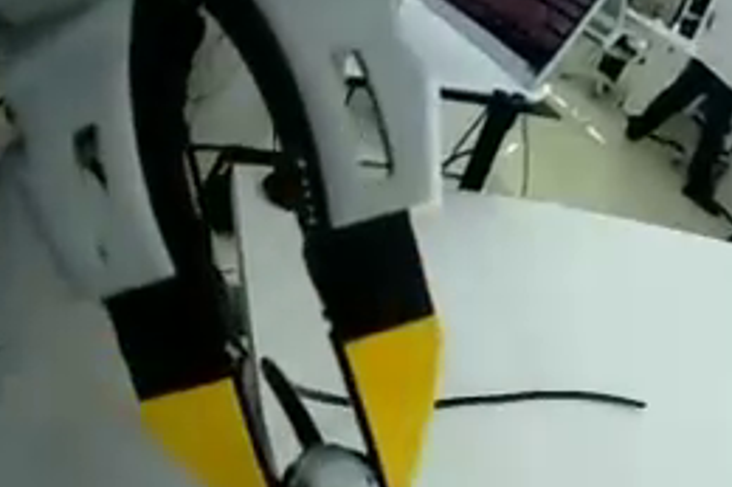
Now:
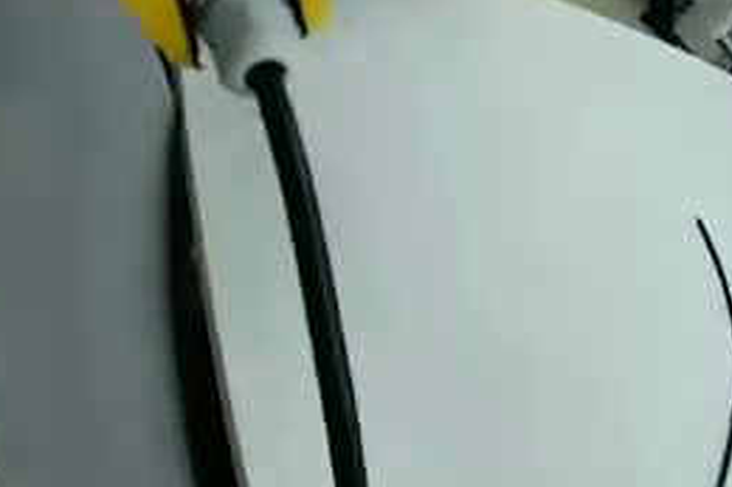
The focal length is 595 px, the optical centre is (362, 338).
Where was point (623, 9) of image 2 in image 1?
[666, 188]
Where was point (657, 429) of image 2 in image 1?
out of view
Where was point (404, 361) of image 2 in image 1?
out of view
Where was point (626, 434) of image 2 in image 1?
out of view
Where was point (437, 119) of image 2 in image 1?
[502, 376]
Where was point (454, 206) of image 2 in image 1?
[521, 469]
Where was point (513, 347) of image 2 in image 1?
out of view
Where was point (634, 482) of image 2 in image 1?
out of view
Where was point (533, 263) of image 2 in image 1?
out of view
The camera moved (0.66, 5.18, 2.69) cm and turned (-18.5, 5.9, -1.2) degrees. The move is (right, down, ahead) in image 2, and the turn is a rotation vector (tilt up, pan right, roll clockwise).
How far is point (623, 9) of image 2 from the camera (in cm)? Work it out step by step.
Same point in image 1: (666, 188)
Lens distortion: too large to triangulate
Estimated depth ≈ 303.4 cm
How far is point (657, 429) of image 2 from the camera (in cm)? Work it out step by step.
Same point in image 1: out of view, so can't triangulate
Estimated depth ≈ 39.5 cm
